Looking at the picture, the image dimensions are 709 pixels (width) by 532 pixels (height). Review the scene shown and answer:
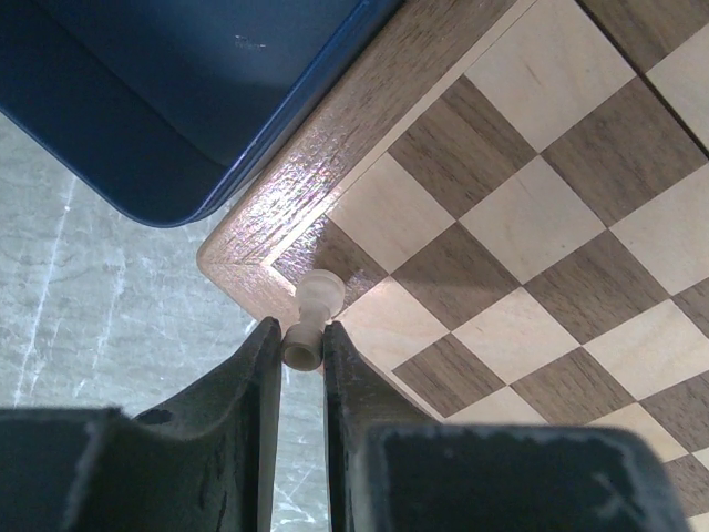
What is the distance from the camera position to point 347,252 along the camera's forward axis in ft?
0.533

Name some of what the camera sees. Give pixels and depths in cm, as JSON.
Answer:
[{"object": "board", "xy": [327, 128], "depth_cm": 14.3}]

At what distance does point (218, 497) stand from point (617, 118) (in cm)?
12.9

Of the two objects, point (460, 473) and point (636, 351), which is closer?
point (460, 473)

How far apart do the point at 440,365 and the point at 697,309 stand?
0.266ft

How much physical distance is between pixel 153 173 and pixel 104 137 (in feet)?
0.058

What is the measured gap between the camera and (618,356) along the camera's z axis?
0.532ft

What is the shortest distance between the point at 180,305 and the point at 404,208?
12.8cm

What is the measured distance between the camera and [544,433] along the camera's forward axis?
0.035 metres

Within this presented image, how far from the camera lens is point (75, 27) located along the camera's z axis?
165 millimetres

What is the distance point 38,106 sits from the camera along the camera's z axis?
0.131 m

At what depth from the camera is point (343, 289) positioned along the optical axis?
0.547ft

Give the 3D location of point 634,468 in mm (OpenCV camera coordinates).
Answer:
(19, 14, 34)

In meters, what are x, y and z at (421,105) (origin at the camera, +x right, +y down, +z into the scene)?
(0.018, -0.045, 0.135)

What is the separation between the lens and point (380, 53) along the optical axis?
130 mm

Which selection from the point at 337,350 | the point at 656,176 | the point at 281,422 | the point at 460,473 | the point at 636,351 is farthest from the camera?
the point at 281,422

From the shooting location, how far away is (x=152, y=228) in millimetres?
205

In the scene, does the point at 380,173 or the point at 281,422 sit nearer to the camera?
the point at 380,173
